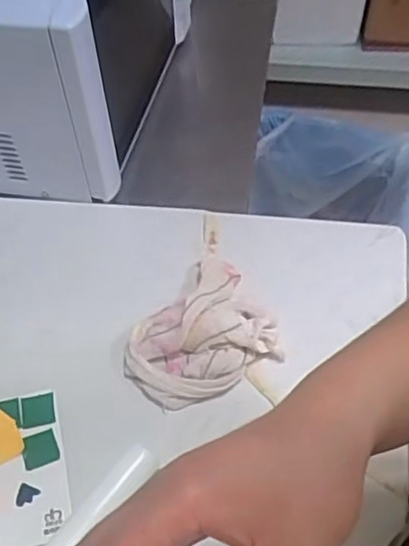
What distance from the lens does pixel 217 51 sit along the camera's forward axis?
1.138 m

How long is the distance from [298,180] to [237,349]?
74.7cm

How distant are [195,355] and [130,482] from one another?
154mm

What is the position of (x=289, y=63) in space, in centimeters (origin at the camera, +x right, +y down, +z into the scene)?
(23.4, -56.4, 191.7)

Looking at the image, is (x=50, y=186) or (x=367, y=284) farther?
(x=50, y=186)

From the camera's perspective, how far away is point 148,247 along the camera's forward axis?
2.673ft

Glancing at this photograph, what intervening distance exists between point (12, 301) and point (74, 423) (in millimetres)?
178

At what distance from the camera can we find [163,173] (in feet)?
3.941

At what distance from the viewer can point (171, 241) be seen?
2.689 ft

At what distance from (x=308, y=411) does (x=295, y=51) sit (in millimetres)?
1753

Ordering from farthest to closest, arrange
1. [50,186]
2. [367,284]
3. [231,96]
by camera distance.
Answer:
[231,96] → [50,186] → [367,284]

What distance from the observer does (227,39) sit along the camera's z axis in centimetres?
113.6

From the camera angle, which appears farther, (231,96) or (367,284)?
(231,96)

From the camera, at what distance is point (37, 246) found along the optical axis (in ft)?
2.637

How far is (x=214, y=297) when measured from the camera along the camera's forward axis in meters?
0.724

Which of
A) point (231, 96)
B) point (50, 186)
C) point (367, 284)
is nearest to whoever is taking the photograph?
point (367, 284)

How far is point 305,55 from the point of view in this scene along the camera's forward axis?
1905 millimetres

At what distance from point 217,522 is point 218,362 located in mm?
442

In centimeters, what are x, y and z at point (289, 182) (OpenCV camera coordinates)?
(17.3, -17.6, 137.6)

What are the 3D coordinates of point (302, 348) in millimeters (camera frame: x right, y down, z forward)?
(108, 87, 718)

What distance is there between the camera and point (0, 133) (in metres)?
0.802

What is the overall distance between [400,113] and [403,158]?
0.860m
